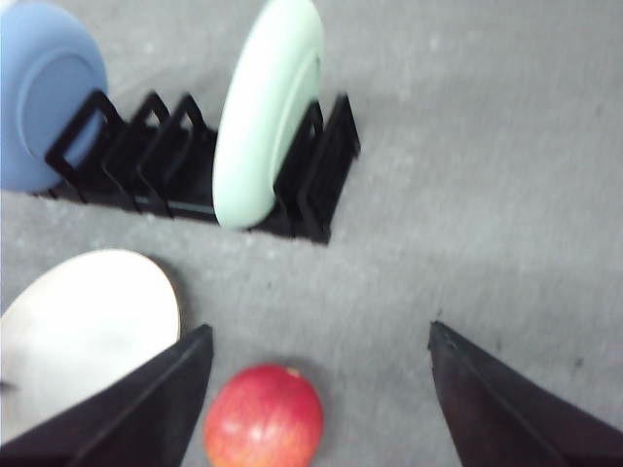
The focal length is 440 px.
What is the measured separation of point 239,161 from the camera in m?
0.29

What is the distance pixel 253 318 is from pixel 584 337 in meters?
0.26

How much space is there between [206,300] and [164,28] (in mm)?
484

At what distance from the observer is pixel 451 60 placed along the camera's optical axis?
1.629 feet

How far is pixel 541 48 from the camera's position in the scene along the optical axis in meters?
0.47

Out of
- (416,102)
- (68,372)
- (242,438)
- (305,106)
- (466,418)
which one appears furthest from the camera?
(416,102)

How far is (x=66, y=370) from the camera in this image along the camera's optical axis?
409 millimetres

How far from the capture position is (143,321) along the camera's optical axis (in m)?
0.41

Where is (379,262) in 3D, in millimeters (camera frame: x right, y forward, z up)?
(53, 391, -27)

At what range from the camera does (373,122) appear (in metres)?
0.48

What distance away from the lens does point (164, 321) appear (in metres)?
0.40

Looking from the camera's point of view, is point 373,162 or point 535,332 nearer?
point 535,332

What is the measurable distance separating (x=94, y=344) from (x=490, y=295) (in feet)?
1.17

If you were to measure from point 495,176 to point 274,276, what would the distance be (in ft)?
0.73

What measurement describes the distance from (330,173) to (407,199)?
0.08m

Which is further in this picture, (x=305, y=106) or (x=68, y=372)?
(x=68, y=372)

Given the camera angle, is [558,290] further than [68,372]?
No

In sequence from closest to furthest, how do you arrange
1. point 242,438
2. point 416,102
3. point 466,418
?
point 466,418 < point 242,438 < point 416,102

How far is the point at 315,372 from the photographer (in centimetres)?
35.4

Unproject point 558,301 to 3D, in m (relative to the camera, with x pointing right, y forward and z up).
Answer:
(0.181, 0.337, -0.053)

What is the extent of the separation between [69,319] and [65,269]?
5.0 cm

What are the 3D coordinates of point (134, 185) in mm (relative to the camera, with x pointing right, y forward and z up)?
(-200, 477, 51)

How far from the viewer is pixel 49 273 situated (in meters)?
0.45
